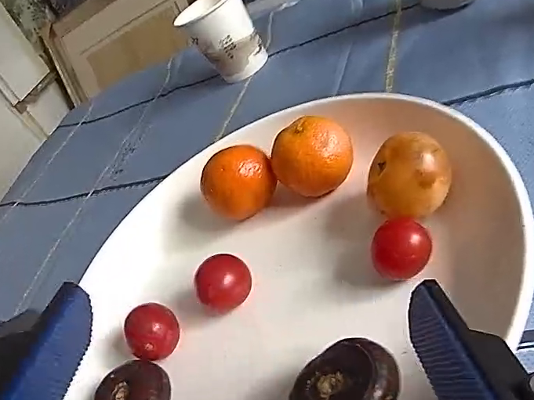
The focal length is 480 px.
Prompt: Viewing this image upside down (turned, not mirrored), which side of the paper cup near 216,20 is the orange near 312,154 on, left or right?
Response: Left.

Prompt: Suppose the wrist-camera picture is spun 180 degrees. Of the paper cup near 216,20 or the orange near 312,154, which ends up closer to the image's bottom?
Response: The paper cup.

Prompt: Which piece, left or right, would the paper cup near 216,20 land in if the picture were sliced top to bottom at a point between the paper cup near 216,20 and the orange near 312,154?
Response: Left.

